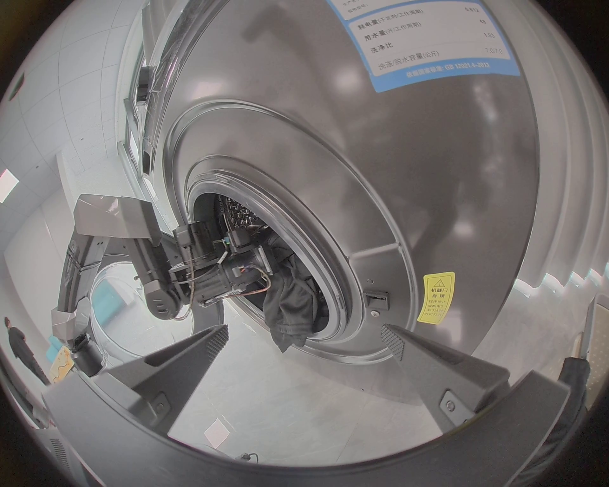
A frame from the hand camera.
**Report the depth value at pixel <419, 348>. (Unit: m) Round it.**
0.06 m.

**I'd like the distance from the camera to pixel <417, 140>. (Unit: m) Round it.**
0.05 m.

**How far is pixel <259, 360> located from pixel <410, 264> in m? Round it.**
0.72 m.

